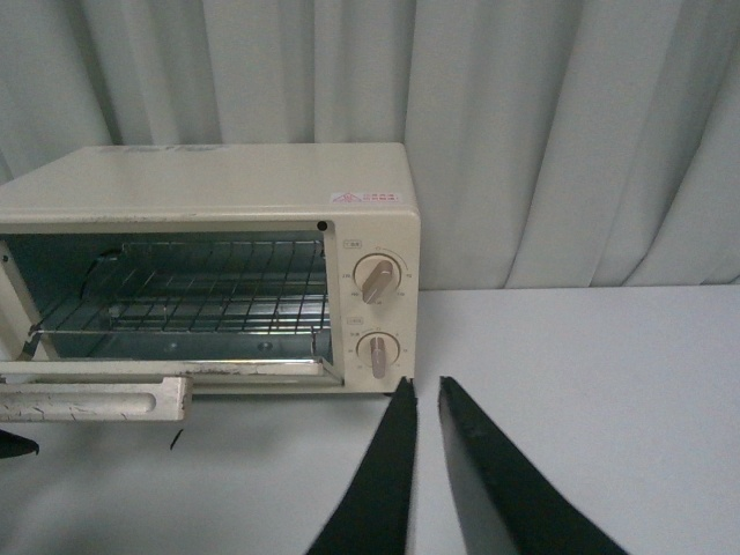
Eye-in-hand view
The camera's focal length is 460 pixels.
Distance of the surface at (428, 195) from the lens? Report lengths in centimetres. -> The camera is 54 cm from the surface at (428, 195).
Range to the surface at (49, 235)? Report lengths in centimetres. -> Depth: 39 cm.
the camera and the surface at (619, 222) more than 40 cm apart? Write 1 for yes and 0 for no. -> 1
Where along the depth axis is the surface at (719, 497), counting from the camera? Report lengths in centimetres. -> Approximately 36 cm.
